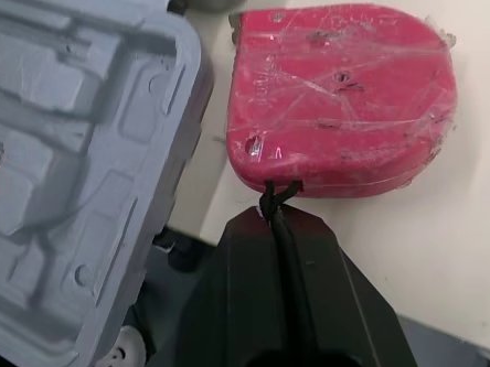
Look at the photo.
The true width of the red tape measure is 5.5 centimetres.
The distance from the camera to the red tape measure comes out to 10.5 centimetres.
